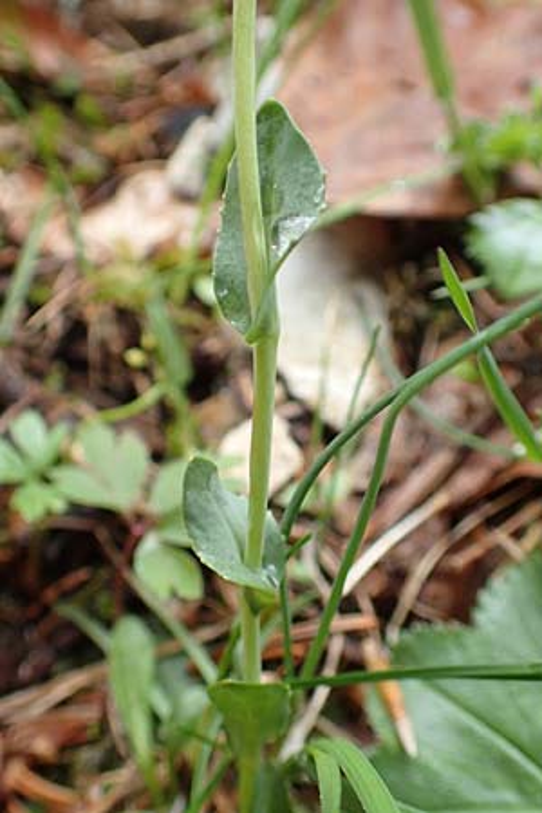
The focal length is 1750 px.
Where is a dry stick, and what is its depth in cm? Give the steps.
Position in the image: (438, 555)
Endpoints: (387, 640), (519, 486)
Size in pixels = √((519 − 387)² + (640 − 486)²) = 203 px
Actual size ≈ 4.0 cm
Depth = focal length × actual size ÷ size in pixels = 1750 × 4.0 ÷ 203 = 34.5 cm
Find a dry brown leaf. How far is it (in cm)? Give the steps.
Position in the image: (130, 221)
Endpoints: (51, 248), (192, 205)
Size in pixels = √((192 − 51)² + (248 − 205)²) = 147 px
Actual size ≈ 3.7 cm
Depth = focal length × actual size ÷ size in pixels = 1750 × 3.7 ÷ 147 = 44.0 cm
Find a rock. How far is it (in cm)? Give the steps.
Position in the image: (326, 327)
Endpoints: (320, 232), (335, 427)
Size in pixels = √((335 − 320)² + (427 − 232)²) = 196 px
Actual size ≈ 4.5 cm
Depth = focal length × actual size ÷ size in pixels = 1750 × 4.5 ÷ 196 = 40.2 cm
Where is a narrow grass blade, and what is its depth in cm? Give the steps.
Position in the image: (457, 291)
Endpoints: (439, 248), (476, 331)
Size in pixels = √((476 − 439)² + (331 − 248)²) = 91 px
Actual size ≈ 1.3 cm
Depth = focal length × actual size ÷ size in pixels = 1750 × 1.3 ÷ 91 = 25.0 cm
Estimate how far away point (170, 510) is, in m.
0.329
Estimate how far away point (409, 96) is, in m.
0.433
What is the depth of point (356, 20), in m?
0.465
